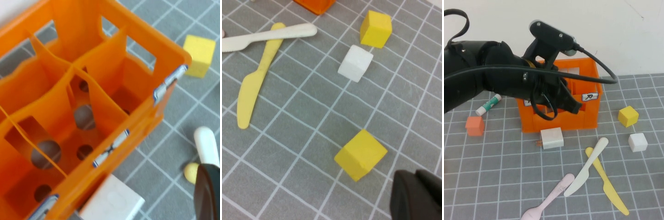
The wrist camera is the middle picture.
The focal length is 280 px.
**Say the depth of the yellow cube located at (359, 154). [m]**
About 0.280 m.

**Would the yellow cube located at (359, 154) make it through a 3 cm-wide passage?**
No.

